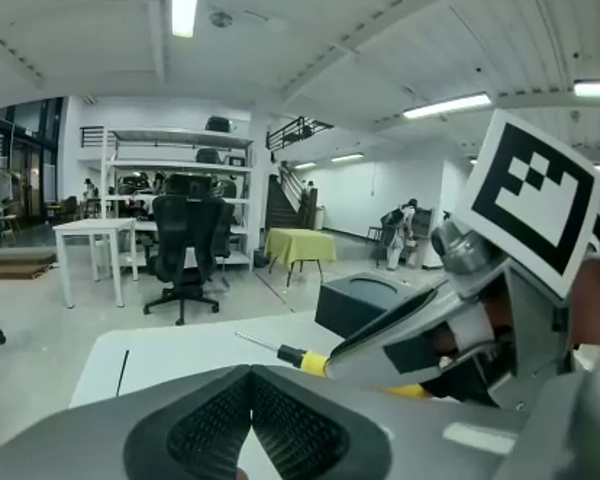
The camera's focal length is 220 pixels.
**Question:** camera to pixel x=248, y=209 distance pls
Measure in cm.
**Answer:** It's about 337.0 cm away.

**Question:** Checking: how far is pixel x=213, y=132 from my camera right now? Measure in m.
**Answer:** 2.477 m.

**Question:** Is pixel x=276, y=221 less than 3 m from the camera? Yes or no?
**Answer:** No.

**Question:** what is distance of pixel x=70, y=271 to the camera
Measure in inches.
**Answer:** Estimated at 74.1 in.

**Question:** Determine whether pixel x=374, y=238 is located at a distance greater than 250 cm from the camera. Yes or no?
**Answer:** Yes.

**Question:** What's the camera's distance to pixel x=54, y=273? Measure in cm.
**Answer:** The camera is 173.6 cm from pixel x=54, y=273.

